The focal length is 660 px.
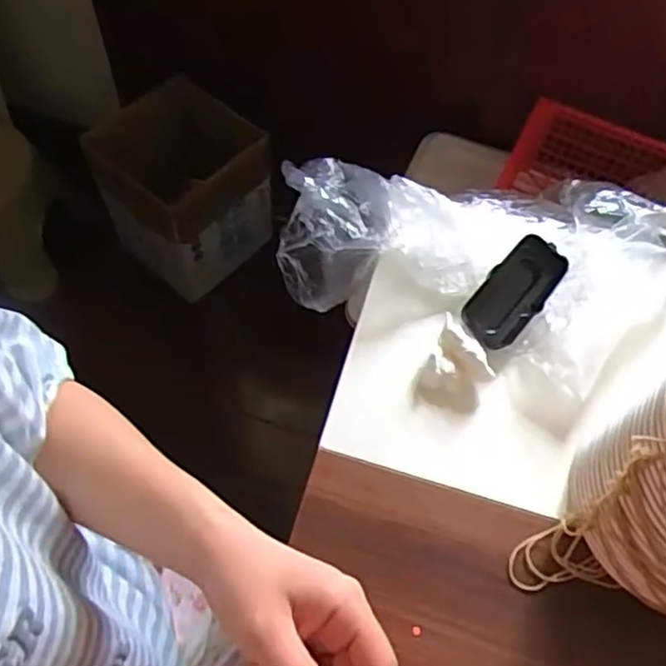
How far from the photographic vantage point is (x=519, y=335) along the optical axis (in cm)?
57.6

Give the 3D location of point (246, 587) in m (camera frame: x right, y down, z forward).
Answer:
(-0.041, 0.118, 0.305)

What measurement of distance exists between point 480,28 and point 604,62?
0.701ft

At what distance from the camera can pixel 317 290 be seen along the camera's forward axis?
2.116 ft

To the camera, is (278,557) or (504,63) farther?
(504,63)

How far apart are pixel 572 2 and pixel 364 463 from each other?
0.834 m

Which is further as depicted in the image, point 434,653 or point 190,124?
point 190,124

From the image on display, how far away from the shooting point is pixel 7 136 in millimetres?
1238

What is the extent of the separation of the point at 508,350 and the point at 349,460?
0.566 ft

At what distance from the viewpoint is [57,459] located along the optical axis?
0.392 m

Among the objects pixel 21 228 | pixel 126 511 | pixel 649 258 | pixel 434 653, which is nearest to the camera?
pixel 126 511

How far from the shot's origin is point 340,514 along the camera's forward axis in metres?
0.504

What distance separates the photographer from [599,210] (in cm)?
65.0

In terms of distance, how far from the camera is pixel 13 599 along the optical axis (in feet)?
0.999

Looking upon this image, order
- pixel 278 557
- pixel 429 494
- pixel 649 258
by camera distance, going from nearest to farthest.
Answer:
pixel 278 557 → pixel 429 494 → pixel 649 258

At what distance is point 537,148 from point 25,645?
108.4 centimetres

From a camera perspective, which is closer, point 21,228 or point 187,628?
point 187,628

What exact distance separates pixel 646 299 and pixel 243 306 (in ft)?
2.979

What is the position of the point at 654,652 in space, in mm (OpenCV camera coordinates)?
(229, 227, 467)

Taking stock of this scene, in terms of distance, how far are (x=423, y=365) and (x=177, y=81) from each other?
86.6cm

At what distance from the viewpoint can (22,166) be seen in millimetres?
1237

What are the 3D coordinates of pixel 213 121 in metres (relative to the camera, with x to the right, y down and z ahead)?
(-0.215, -0.380, 1.180)

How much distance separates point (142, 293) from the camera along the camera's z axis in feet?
4.421
